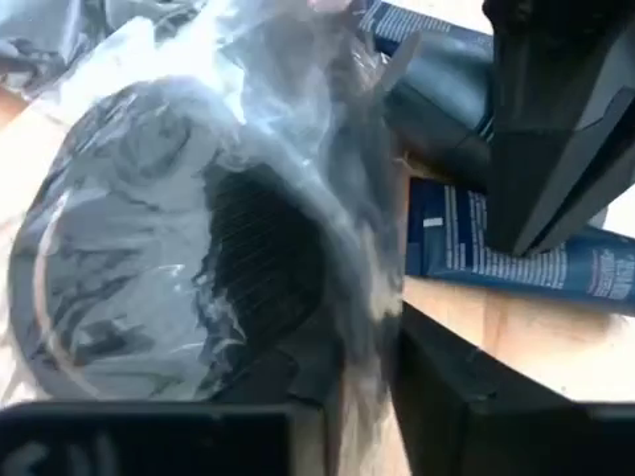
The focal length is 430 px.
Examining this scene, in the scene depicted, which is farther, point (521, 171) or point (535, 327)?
point (535, 327)

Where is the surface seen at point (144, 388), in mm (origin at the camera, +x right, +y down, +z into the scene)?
(-39, 34, 95)

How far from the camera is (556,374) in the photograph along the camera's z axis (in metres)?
0.141

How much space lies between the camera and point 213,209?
0.392 ft

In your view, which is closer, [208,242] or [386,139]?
[208,242]

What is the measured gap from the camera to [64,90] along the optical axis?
0.412 feet

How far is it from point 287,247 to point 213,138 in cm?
4.0

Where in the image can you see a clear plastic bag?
(290, 119)

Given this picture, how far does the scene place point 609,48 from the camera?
0.339ft

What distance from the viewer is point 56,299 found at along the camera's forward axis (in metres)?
0.097

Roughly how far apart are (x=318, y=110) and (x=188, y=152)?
0.045 meters

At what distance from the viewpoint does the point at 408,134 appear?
14.9cm

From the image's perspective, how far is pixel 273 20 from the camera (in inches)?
6.24

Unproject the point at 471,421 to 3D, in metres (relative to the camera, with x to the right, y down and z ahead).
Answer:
(0.020, 0.024, 0.056)

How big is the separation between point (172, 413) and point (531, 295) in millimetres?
140

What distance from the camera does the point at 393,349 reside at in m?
0.090

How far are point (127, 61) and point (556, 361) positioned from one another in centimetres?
17.2

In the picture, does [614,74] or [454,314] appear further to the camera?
[454,314]

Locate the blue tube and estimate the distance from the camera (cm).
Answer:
[556,265], 14.4 cm
